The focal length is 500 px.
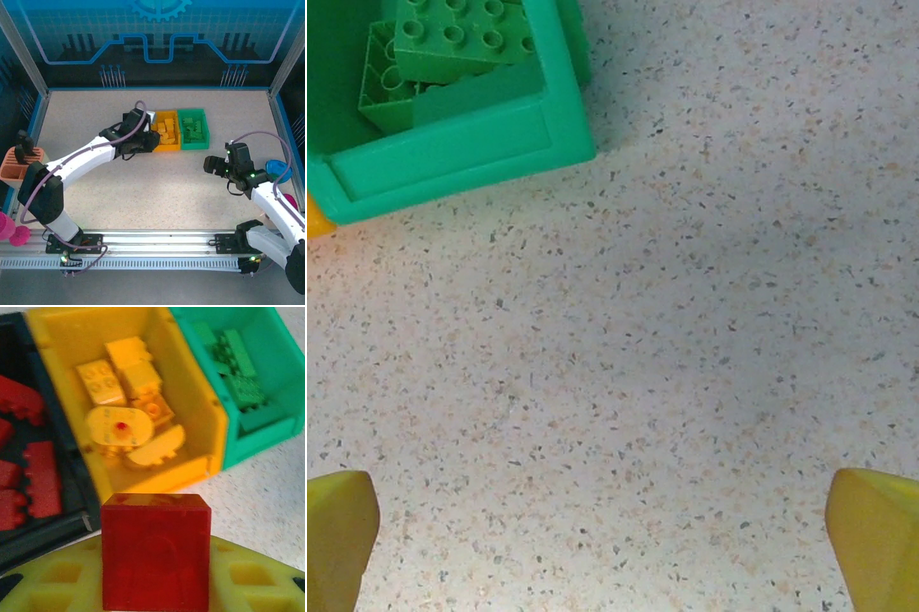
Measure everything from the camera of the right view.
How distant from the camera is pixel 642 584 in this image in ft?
0.598

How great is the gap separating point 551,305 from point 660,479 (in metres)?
0.083

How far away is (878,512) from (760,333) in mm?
115

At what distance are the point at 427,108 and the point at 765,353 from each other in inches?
6.65

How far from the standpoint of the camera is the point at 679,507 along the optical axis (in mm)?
185

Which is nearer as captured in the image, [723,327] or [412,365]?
[723,327]

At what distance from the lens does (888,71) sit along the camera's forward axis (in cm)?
20.0

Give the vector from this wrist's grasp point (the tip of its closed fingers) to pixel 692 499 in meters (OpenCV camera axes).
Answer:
(0.032, 0.036, 0.092)

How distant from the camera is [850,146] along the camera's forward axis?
198mm

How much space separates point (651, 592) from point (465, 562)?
7.6 cm

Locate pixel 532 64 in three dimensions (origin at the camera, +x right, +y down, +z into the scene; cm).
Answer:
(-3.3, -9.7, 19.9)

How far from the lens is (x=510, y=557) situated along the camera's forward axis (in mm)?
195

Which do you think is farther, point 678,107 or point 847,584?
point 678,107

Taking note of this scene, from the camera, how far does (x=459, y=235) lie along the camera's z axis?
9.12 inches

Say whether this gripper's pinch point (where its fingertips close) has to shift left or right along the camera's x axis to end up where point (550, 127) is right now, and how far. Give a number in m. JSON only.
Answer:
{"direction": "left", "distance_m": 0.021}

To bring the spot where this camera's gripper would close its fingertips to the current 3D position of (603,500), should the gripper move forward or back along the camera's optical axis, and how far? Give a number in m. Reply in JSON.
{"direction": "forward", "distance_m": 0.099}

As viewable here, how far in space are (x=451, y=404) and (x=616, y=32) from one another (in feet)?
0.614

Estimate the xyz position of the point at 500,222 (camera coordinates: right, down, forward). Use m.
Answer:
(-0.052, -0.038, 0.228)

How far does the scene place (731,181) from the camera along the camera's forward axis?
20.6 cm

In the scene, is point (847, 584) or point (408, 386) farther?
point (408, 386)

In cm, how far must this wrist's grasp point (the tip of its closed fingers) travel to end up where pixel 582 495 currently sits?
10.9

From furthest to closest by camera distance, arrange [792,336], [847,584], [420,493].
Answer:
[420,493] → [792,336] → [847,584]

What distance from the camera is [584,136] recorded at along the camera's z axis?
18.8 centimetres

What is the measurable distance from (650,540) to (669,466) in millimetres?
28

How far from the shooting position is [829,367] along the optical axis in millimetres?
183

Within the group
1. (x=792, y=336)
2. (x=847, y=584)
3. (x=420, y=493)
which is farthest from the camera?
(x=420, y=493)

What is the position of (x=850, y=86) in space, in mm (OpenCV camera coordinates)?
(95, -88, 203)
